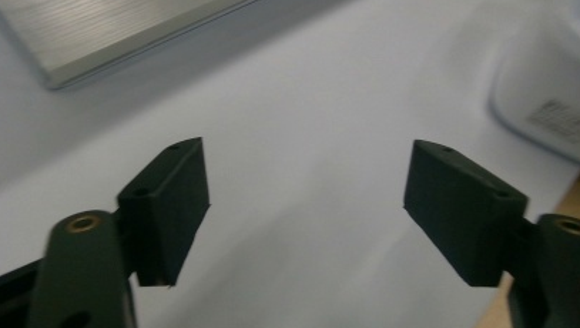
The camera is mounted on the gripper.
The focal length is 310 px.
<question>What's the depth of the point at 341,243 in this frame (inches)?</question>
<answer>5.8 inches</answer>
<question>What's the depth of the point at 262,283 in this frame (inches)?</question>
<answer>5.3 inches</answer>
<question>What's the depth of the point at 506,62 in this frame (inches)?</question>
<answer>9.0 inches</answer>
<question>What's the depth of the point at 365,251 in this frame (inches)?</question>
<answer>5.7 inches</answer>
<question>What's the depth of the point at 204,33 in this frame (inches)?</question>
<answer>8.5 inches</answer>
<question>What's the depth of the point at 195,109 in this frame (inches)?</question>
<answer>7.2 inches</answer>
